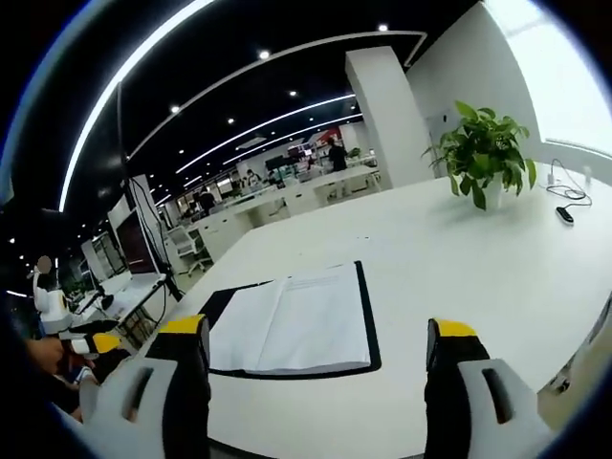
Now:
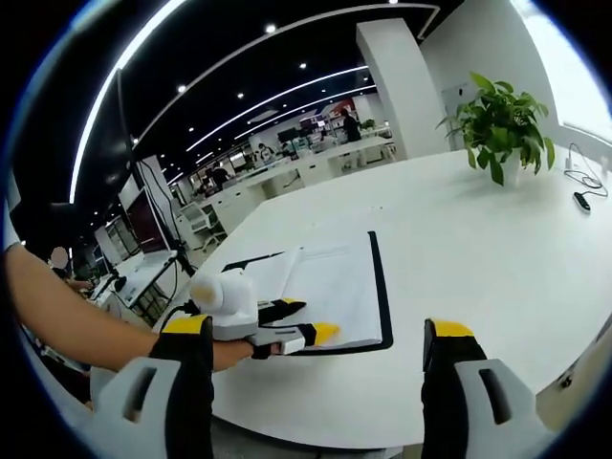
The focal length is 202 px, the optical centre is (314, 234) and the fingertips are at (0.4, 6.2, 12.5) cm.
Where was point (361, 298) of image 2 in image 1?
[349, 325]
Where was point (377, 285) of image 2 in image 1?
[363, 311]
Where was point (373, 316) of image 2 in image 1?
[361, 341]
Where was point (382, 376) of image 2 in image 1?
[372, 395]
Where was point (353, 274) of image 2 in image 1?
[340, 303]
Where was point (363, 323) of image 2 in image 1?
[352, 347]
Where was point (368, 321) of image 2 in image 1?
[357, 346]
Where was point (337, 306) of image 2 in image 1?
[325, 333]
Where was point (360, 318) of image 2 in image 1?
[348, 343]
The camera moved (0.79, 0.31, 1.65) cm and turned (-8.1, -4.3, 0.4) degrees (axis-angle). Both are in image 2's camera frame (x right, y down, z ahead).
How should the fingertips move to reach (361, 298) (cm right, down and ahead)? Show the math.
Match in image 1: (349, 325)
Lens distortion: small
With the camera's turn undone = (349, 325) rotated by (8.1, 4.3, -0.4) degrees = (363, 293)
Parallax in y = 293 - 298 = -5 px, too small to triangulate
Estimated depth: about 31.2 cm
Right of the camera: about 7.8 cm
Down from the camera: about 10.5 cm
Offset = (right, down, depth) - fingertips = (7.8, 10.5, 31.2) - (0.4, 6.2, 12.5) = (7.4, 4.3, 18.7) cm
Between the fingers? no
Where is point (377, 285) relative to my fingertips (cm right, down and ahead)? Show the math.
Match in image 1: (363, 311)
Lens distortion: small
With the camera's turn undone = (363, 311) rotated by (8.1, 4.3, -0.4) degrees = (377, 281)
Parallax in y = 281 - 285 = -4 px, too small to triangulate
Estimated depth: about 33.7 cm
Right of the camera: about 11.1 cm
Down from the camera: about 9.0 cm
Offset = (right, down, depth) - fingertips = (11.1, 9.0, 33.7) - (0.4, 6.2, 12.5) = (10.7, 2.8, 21.2) cm
Between the fingers? no
